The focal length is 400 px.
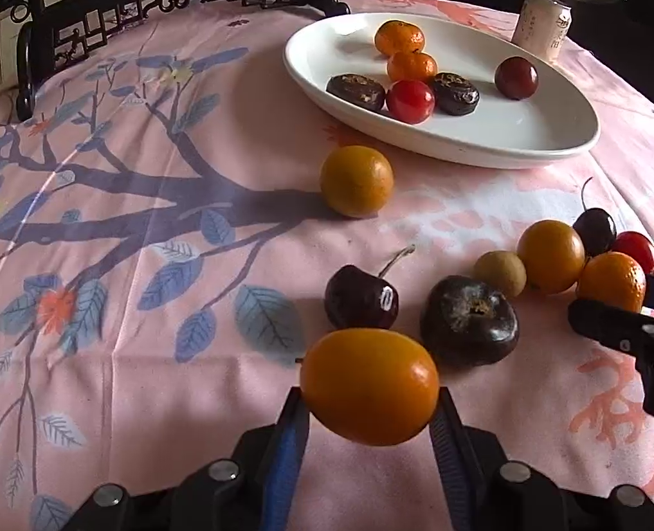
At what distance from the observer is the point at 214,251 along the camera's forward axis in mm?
185

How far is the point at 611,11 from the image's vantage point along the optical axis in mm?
1291

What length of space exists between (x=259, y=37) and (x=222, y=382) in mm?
358

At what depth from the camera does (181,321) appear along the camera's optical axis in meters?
0.161

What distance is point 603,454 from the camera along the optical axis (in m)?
0.125

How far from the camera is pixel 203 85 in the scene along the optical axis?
285mm

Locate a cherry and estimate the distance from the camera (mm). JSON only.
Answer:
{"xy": [361, 297], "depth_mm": 149}

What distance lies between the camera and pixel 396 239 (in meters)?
0.195

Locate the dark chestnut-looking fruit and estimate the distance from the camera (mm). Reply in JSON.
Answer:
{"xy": [469, 321], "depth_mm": 144}

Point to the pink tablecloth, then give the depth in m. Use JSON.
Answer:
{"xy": [110, 287], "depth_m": 0.170}

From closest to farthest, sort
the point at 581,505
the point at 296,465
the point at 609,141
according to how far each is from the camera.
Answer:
the point at 581,505 → the point at 296,465 → the point at 609,141

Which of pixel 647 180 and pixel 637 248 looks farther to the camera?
pixel 647 180

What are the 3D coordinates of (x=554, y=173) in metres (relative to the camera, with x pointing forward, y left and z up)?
(0.240, -0.157, 0.068)

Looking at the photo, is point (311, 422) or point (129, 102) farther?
point (129, 102)

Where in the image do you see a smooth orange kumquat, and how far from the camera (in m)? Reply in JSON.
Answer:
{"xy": [369, 387], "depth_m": 0.097}

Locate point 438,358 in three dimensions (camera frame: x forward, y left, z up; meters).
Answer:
(0.156, -0.046, -0.038)

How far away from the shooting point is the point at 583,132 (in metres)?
0.238

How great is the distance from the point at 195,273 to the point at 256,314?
0.124 ft

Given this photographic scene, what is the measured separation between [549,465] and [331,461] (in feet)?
0.288

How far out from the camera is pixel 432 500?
0.389 feet

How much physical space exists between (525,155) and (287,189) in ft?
0.439
